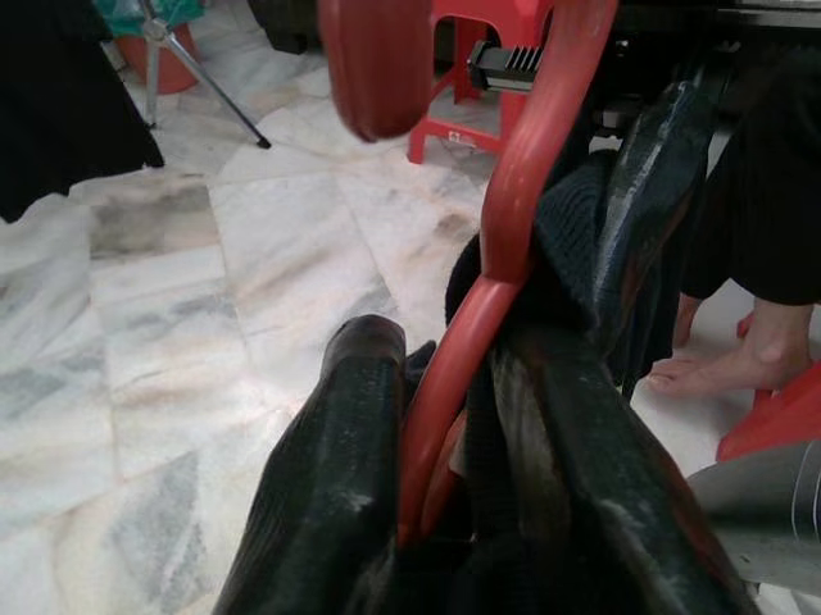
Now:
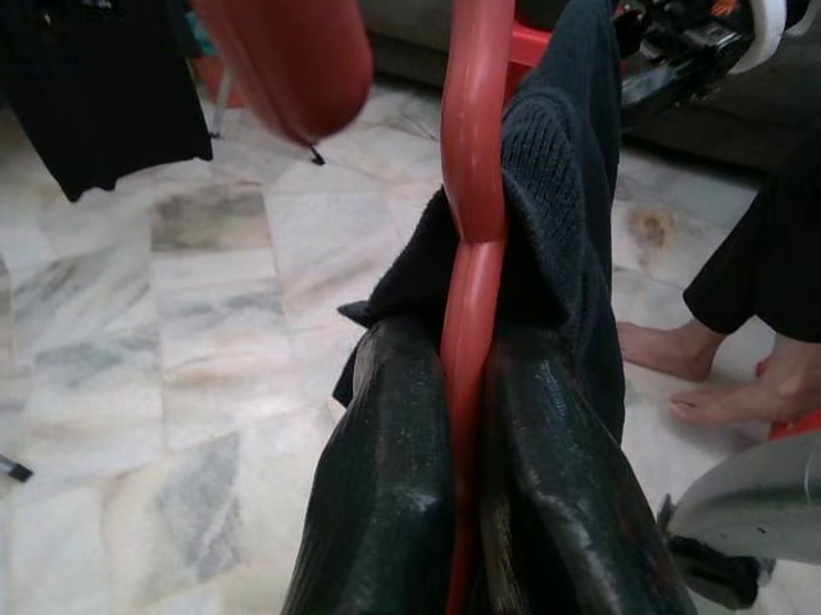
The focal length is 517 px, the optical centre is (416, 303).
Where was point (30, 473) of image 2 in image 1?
out of view
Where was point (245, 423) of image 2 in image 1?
[202, 440]
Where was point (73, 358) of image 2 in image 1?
[13, 386]
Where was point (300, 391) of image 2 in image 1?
[259, 399]
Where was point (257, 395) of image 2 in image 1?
[212, 408]
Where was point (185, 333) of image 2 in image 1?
[132, 348]
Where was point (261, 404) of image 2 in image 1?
[217, 417]
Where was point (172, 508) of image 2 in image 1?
[129, 540]
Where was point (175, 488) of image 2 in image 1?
[131, 519]
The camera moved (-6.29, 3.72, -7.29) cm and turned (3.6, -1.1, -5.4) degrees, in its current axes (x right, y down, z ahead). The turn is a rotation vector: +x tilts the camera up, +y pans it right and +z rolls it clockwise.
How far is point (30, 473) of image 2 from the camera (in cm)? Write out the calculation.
In image 1: out of view, so can't triangulate
Depth by eye ≈ 93.1 cm
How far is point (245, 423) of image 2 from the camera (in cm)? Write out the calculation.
In image 1: (202, 440)
Lens distortion: small
Without the rotation = (202, 440) rotated by (-3.6, 1.1, 5.4) degrees = (196, 453)
Parallax in x = 196 - 245 = -49 px
Pixels from centre = 196 - 416 = -220 px
Depth = (focal length × move right - pixels from centre × move ahead) / parallax = (517 × (-6.29) - (-220) × (-7.29)) / (-49) = (-3251.93 - 1603.8) / (-49) = -4855.73 / (-49) = 99.1 cm
